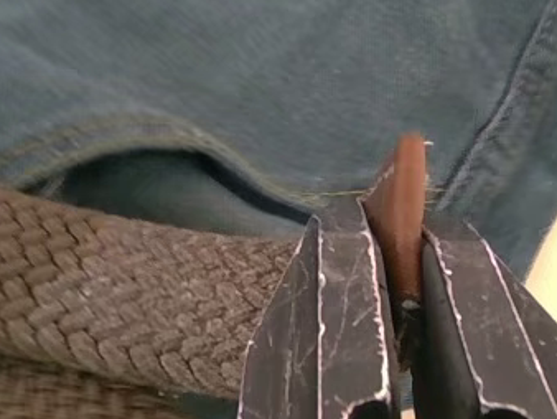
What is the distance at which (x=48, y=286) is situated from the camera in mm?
119

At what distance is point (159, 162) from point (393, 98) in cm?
7.3

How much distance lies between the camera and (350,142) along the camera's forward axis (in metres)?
0.184

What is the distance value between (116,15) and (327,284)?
5.57 inches

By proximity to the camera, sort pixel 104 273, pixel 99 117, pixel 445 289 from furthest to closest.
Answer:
pixel 99 117 > pixel 104 273 > pixel 445 289

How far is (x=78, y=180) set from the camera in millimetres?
163

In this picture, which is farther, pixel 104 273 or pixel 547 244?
pixel 547 244

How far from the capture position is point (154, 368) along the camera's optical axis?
110mm

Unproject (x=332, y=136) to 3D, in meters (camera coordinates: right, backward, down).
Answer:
(0.016, -0.185, -0.021)

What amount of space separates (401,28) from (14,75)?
0.370ft

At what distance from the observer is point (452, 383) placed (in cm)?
6.6

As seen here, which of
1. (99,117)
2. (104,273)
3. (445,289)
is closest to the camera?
(445,289)

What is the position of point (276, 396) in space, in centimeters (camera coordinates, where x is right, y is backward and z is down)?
(0.0, -6.3, 1.7)

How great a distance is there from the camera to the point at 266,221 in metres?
0.164

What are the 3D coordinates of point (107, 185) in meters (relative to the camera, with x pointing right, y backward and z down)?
(-0.042, -0.164, -0.006)

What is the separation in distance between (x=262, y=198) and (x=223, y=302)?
5.5 cm

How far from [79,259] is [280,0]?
0.113 meters

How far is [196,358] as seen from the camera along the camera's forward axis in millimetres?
110

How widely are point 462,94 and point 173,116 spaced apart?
0.086 m

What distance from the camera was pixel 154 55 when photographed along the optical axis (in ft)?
0.607

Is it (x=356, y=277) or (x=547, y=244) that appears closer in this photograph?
(x=356, y=277)

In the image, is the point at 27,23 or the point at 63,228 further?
the point at 27,23

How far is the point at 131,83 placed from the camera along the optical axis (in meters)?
0.178
